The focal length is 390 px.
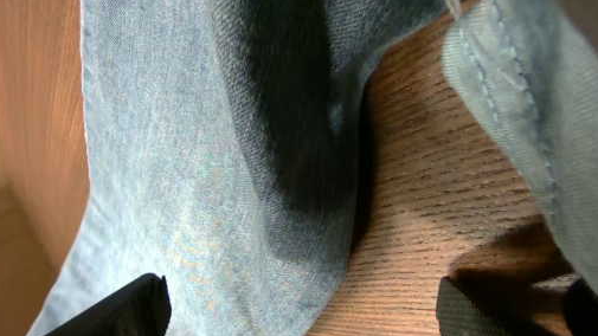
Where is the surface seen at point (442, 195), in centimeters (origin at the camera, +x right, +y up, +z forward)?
(3.3, -0.6, 8.8)

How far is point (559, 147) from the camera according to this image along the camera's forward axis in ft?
0.21

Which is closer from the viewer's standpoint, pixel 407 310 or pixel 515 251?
pixel 515 251

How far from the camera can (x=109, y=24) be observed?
168 millimetres

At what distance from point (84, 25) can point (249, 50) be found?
14.9cm

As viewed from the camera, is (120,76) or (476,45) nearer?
(476,45)

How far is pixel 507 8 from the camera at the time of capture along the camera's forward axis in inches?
2.40

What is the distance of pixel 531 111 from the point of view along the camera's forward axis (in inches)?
2.57

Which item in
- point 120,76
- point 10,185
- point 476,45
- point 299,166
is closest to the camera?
point 476,45

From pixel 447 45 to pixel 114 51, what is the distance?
0.513ft

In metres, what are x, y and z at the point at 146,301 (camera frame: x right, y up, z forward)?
(-0.034, -0.029, 0.086)

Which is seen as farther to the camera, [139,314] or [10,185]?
[10,185]

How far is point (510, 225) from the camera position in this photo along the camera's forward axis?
3.13 inches

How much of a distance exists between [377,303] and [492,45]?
84 millimetres

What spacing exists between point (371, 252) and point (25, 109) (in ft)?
1.34

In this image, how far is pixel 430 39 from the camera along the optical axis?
7.5 centimetres

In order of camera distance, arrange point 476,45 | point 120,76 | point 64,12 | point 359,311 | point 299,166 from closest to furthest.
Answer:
point 476,45, point 299,166, point 359,311, point 120,76, point 64,12

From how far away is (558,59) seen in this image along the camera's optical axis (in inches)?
2.30

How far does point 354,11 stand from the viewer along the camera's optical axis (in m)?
0.08

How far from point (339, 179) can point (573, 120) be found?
5.4cm

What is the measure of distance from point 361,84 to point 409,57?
0.01 meters

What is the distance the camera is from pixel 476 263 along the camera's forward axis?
3.50 inches

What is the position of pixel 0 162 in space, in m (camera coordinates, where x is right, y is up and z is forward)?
(-0.583, 0.011, 0.751)
